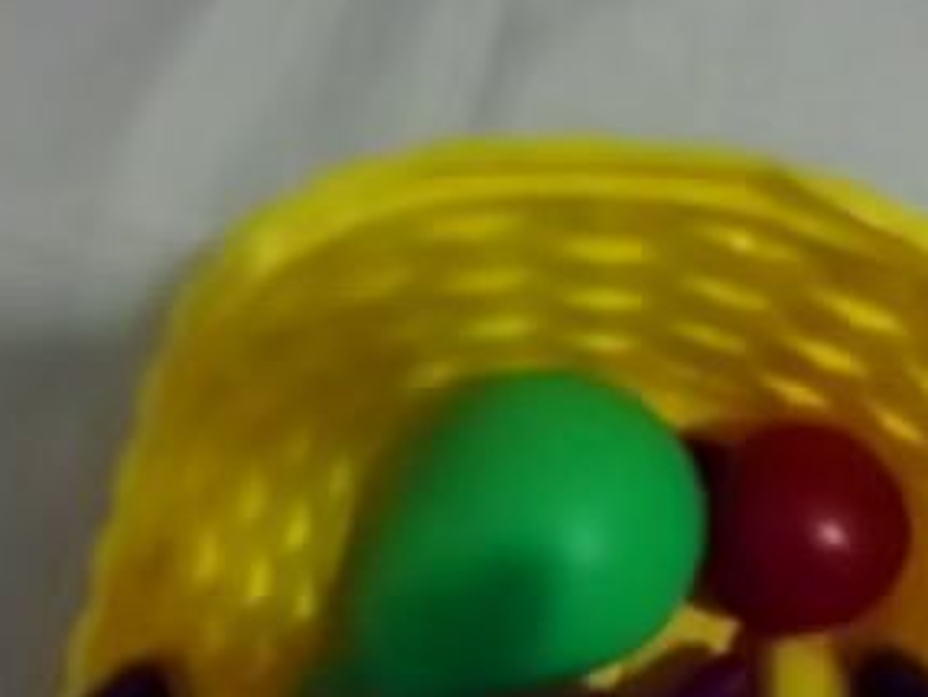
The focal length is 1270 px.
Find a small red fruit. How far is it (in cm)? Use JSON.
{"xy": [805, 529], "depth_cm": 27.6}
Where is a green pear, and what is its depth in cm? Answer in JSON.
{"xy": [516, 545], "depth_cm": 26.5}
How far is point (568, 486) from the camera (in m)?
0.268
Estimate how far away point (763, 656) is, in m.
0.291
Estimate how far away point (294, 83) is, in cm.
36.5
